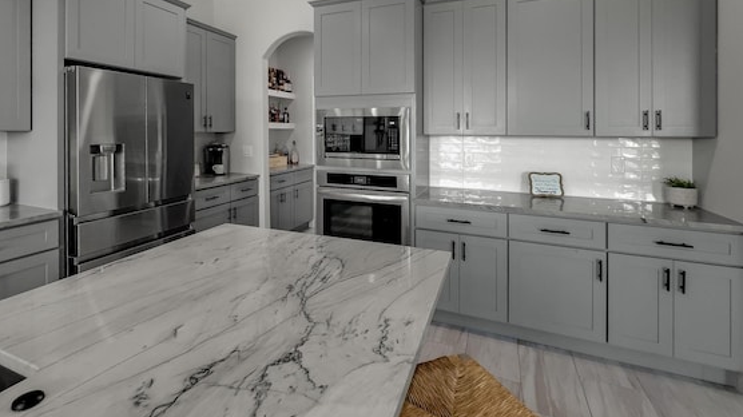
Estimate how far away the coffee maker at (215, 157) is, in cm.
426.6
